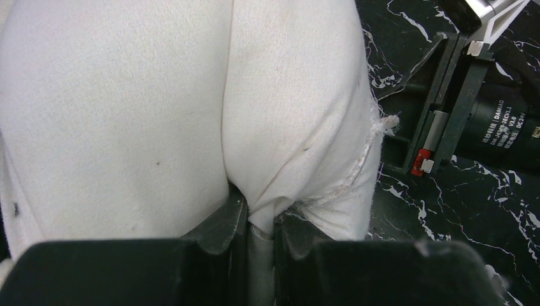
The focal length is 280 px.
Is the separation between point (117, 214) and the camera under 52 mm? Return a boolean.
False
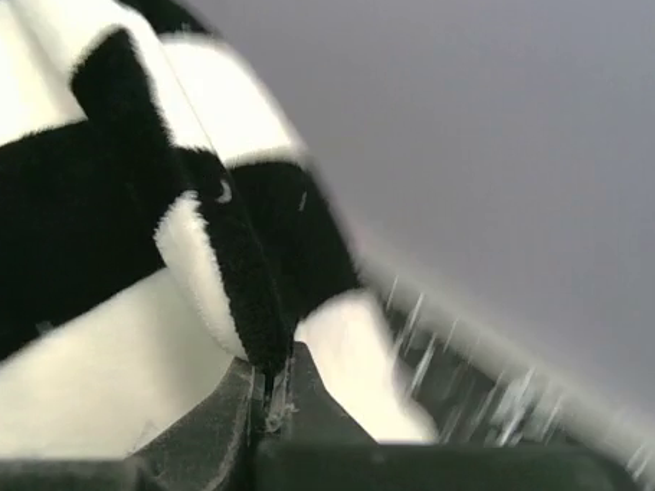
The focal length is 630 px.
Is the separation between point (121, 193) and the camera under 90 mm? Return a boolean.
False
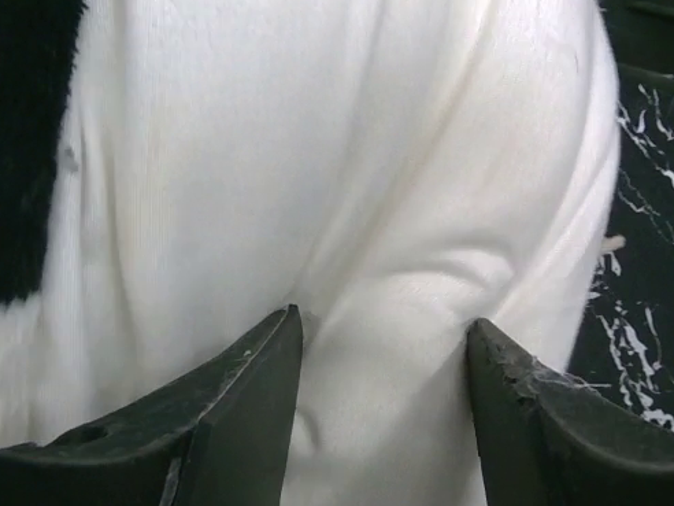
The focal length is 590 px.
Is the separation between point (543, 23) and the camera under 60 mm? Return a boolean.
False
